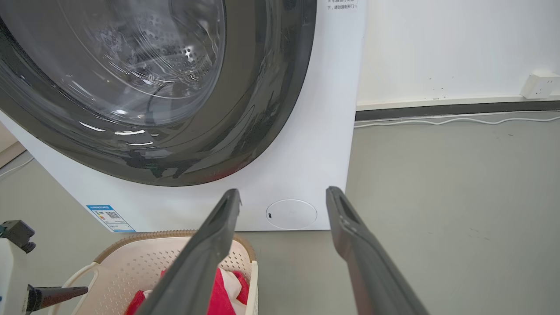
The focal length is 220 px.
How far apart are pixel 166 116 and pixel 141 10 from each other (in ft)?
0.446

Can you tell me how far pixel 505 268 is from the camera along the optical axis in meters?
0.397

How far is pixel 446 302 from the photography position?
364mm

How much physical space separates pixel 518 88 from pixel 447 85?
0.996 ft

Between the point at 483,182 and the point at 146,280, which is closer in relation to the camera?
the point at 146,280

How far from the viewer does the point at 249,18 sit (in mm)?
231

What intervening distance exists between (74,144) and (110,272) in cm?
24.4

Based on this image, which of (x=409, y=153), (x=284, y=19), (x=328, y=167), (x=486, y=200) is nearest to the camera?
(x=284, y=19)

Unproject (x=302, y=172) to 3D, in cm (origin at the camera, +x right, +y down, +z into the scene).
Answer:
(4.2, 2.9, 39.6)

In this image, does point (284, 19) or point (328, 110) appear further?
point (328, 110)

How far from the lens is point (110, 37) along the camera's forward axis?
30.4 cm

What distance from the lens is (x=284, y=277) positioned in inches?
17.26

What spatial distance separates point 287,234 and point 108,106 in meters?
0.439

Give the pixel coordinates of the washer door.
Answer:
[143, 87]

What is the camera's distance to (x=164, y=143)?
337mm

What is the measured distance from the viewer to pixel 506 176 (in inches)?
23.73

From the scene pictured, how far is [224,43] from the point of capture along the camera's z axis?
0.826 feet

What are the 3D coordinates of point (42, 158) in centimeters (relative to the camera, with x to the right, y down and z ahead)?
(-48.0, 0.1, 41.2)
